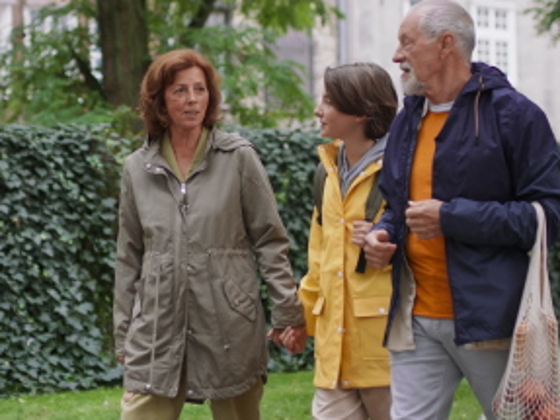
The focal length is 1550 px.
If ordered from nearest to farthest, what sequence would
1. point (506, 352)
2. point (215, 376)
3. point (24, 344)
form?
point (506, 352)
point (215, 376)
point (24, 344)

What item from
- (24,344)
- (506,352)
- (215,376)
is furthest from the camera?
(24,344)

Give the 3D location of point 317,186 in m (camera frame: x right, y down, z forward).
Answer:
(0.16, -0.10, 6.57)

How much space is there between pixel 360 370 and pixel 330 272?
0.40 m

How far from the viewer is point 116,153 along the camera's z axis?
15434mm

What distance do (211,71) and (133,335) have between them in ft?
3.85

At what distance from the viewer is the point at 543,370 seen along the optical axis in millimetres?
5206

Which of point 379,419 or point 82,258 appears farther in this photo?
point 82,258

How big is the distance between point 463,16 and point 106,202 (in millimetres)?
9913

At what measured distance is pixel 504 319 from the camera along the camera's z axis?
527 centimetres

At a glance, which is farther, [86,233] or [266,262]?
[86,233]

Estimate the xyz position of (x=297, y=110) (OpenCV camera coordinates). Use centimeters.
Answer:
(24, -139, 2175)

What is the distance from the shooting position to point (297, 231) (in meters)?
16.9

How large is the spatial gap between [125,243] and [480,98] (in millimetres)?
1865

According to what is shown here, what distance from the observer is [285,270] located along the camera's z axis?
6.50m

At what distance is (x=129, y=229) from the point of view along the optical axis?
260 inches

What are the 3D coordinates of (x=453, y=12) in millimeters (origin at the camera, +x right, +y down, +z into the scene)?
(610, -694, 5531)

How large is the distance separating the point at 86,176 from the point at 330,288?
922 cm

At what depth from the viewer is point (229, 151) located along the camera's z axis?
21.6ft

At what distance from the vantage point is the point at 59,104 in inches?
750

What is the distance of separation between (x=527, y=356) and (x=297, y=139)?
1185 centimetres

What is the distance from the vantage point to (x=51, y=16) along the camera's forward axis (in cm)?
2024

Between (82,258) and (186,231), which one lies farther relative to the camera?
(82,258)
